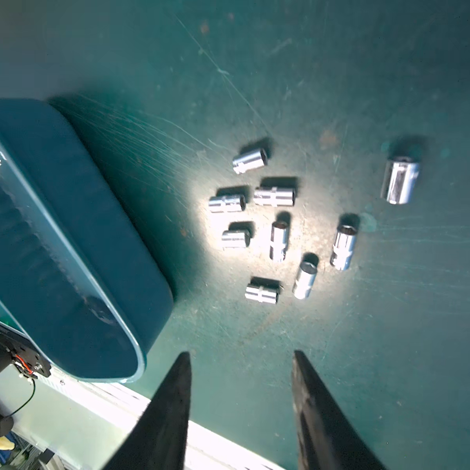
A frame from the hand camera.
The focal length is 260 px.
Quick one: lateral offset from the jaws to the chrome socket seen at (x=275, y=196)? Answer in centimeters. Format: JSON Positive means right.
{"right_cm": 2.6}
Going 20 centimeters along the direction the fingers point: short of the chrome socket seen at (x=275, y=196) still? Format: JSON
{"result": false}
